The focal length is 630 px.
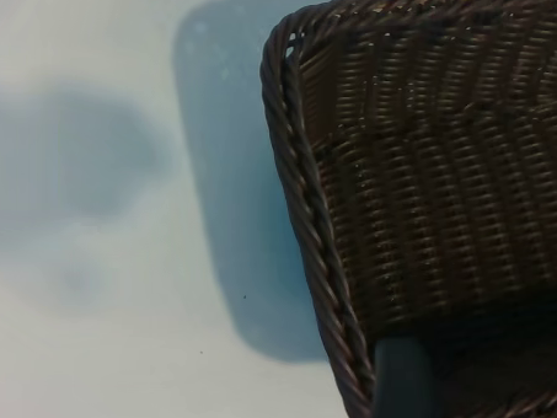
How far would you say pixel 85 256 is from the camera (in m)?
0.324

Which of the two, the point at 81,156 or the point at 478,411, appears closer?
the point at 478,411

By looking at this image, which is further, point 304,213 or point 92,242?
point 92,242

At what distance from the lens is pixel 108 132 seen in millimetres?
339

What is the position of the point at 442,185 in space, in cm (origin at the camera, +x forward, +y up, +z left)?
(35.2, 1.3, -9.1)

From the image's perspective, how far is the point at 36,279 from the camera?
31.7 cm

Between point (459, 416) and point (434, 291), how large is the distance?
0.308ft

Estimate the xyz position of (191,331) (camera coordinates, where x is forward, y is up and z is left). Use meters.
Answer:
(0.326, -0.061, 0.043)

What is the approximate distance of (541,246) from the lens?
13.96 inches

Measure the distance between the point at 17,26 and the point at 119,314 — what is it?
0.531 feet

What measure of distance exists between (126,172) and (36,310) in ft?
0.260

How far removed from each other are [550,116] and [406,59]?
0.113 meters

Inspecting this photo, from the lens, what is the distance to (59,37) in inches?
13.57

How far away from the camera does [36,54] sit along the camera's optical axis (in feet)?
1.117

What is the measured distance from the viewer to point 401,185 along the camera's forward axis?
34.8cm

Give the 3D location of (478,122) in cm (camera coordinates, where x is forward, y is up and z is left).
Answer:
(36.1, 5.0, -11.5)

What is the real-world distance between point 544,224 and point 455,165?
60 mm

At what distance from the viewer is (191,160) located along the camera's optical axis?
1.130ft

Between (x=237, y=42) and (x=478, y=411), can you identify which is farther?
(x=237, y=42)

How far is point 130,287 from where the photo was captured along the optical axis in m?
0.325

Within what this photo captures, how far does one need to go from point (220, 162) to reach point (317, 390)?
12.9 cm
